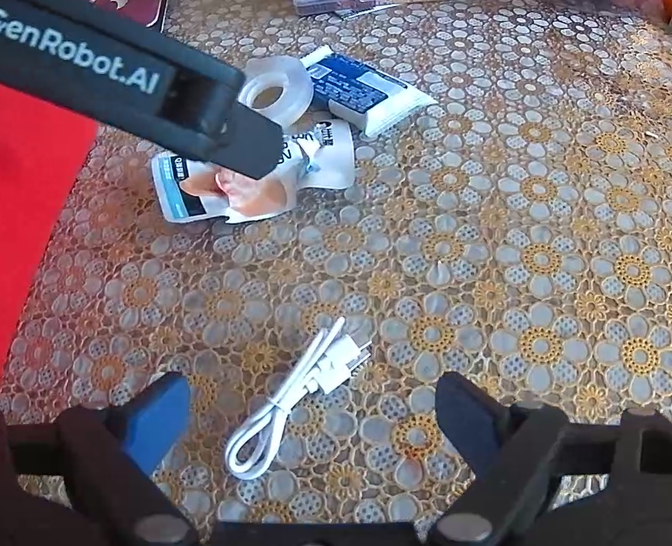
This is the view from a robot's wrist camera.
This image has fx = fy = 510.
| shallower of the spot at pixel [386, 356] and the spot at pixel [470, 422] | The spot at pixel [470, 422] |
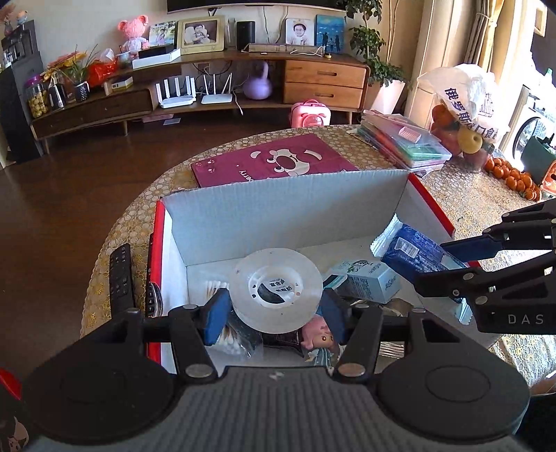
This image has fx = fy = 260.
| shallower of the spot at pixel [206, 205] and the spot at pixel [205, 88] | The spot at pixel [206, 205] |
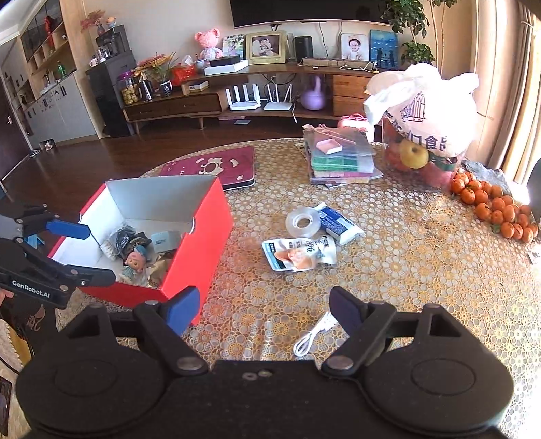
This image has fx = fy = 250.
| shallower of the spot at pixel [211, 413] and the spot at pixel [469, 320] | The spot at pixel [211, 413] |
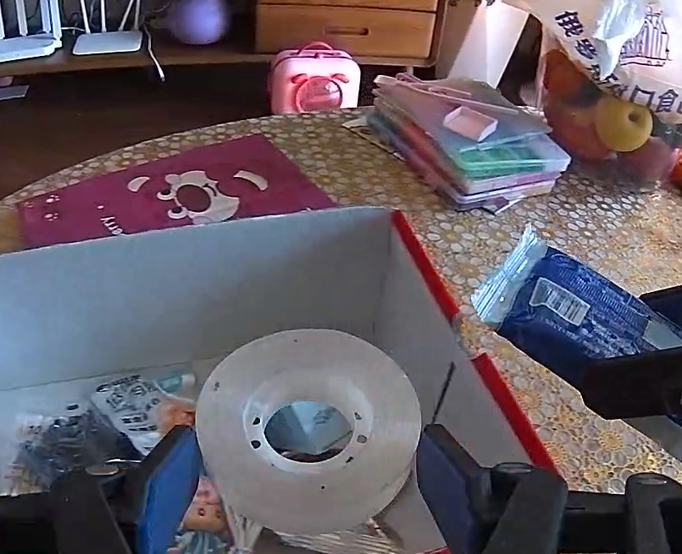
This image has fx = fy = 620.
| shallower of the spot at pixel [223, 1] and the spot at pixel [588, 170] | The spot at pixel [588, 170] |
